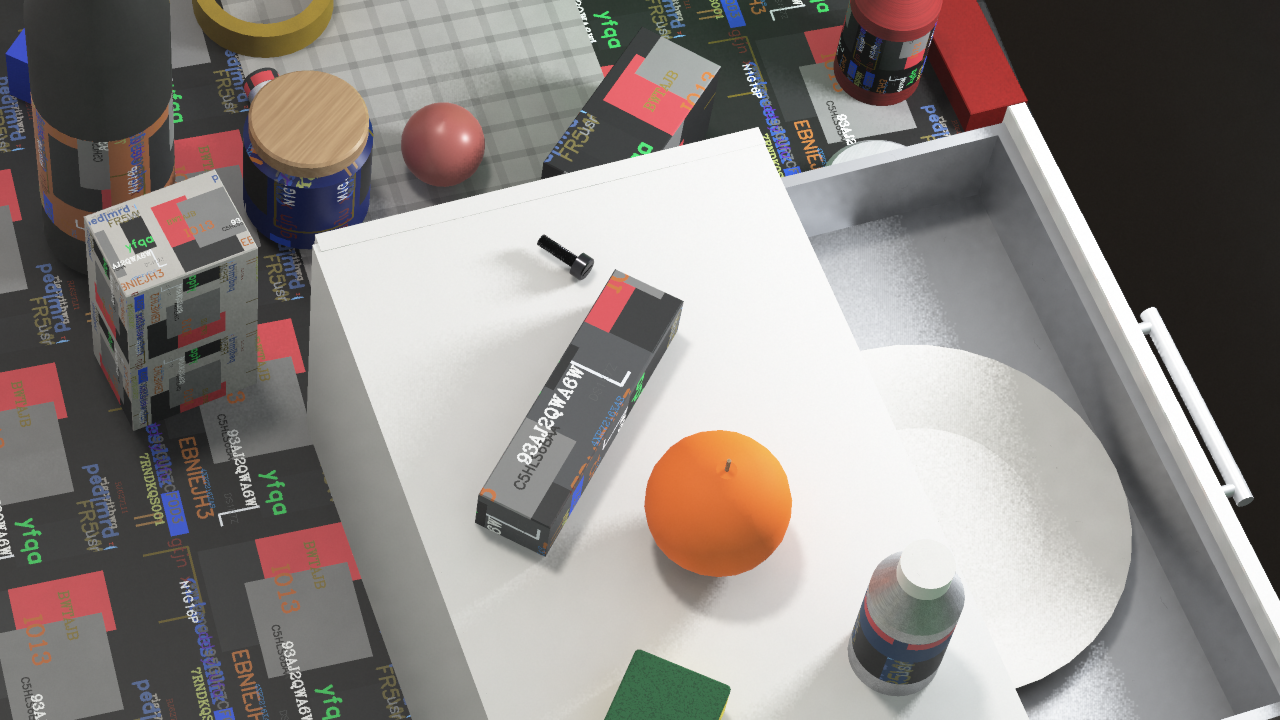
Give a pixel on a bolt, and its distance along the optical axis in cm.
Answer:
(566,256), 191.6 cm

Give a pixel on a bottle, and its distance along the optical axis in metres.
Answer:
(907, 619), 1.731 metres

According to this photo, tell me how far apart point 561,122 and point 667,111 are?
10.8 cm

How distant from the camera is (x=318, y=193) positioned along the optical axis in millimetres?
2100

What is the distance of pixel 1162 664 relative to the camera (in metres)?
1.935

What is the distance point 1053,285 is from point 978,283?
6.1cm

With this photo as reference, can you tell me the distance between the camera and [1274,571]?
2.358m

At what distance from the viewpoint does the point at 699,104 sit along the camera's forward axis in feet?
7.149

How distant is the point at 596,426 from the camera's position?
182.9 cm

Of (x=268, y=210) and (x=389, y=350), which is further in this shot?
(x=268, y=210)

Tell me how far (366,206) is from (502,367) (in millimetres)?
318

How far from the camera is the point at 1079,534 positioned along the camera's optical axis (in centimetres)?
196.4

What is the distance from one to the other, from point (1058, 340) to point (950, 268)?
0.284 ft

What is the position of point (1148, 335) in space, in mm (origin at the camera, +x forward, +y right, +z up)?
(2504, 394, 19)

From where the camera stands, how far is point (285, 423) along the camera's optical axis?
6.861ft

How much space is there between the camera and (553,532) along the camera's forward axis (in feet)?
5.932

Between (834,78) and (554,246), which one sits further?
(834,78)

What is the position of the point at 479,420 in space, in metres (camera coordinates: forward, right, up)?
(1.862, -0.092, -0.035)
